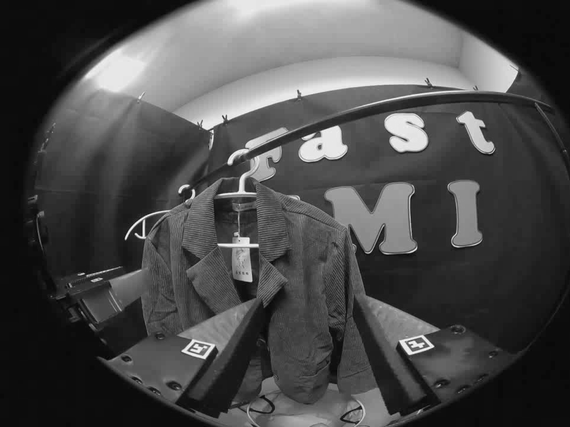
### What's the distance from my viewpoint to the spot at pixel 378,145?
Approx. 71.3 cm

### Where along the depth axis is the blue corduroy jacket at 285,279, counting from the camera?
Approx. 27.8 cm

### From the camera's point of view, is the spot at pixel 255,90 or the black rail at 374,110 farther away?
The spot at pixel 255,90

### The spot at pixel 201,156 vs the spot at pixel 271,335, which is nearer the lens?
The spot at pixel 271,335

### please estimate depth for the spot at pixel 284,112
Approx. 98.7 cm

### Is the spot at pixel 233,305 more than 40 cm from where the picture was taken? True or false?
False

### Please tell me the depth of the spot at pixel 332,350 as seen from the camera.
Approx. 30.3 cm

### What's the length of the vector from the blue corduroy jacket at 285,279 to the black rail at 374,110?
Approx. 29.5 cm

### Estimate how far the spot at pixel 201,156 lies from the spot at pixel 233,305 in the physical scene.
Approx. 119.8 cm

